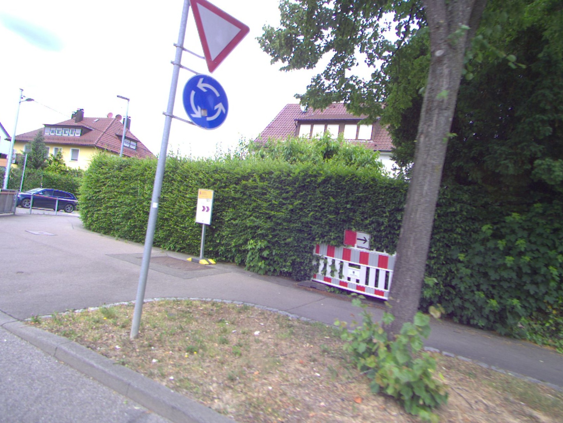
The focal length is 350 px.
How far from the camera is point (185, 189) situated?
9.78 m

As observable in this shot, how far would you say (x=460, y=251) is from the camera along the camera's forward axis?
20.0ft

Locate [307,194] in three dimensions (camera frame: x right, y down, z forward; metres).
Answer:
(0.58, -0.36, 7.85)

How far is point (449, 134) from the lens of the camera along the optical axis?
3088 mm

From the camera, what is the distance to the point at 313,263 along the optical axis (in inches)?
309

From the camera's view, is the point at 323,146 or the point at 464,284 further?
the point at 323,146

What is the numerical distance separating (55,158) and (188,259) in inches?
1313

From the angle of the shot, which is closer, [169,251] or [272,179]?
[272,179]

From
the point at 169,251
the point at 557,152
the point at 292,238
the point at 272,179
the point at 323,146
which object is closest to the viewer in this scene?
the point at 557,152

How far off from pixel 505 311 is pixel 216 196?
680cm

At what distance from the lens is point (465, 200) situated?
20.6ft

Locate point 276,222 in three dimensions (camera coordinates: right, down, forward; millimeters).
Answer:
(-129, 256, 8220)

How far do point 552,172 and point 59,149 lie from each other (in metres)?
40.2

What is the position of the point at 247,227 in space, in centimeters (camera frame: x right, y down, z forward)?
(-83, 38, 863)

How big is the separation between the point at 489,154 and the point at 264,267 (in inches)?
203

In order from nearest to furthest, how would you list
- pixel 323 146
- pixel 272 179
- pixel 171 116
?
pixel 171 116 → pixel 272 179 → pixel 323 146

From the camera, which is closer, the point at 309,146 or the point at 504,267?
the point at 504,267

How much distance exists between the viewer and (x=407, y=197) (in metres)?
3.25

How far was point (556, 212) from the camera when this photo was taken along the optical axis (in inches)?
210

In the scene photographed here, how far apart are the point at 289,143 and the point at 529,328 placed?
7747 mm

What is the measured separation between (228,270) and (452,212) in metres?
5.02

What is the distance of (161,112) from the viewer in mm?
3699

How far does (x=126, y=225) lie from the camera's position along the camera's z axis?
11097 mm
